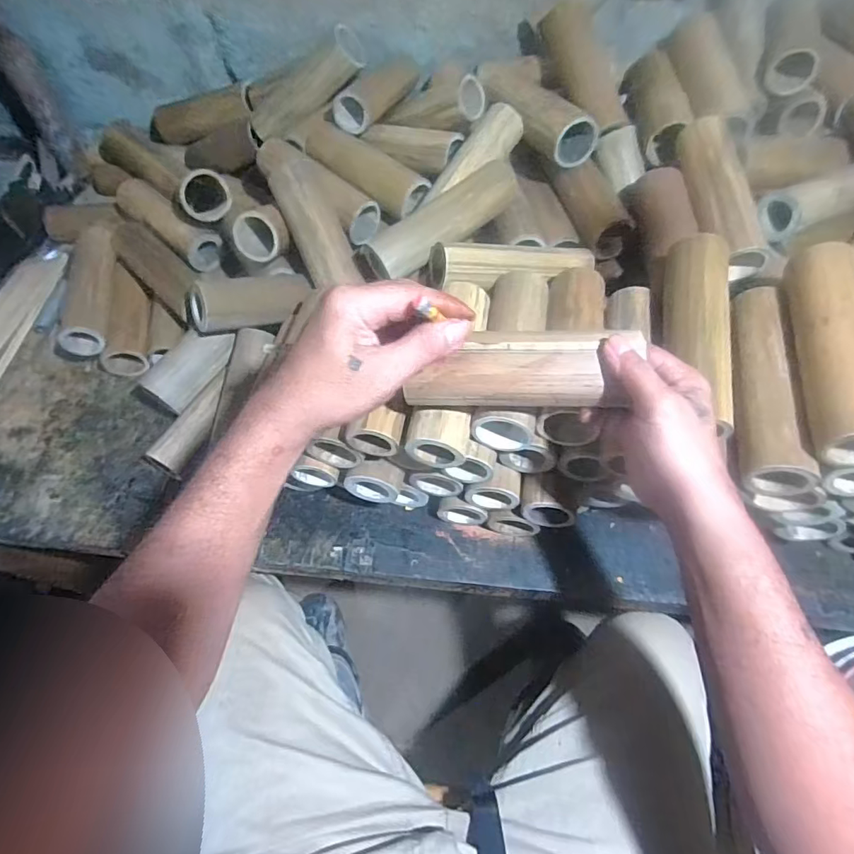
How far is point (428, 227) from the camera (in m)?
0.52
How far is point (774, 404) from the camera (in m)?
0.39
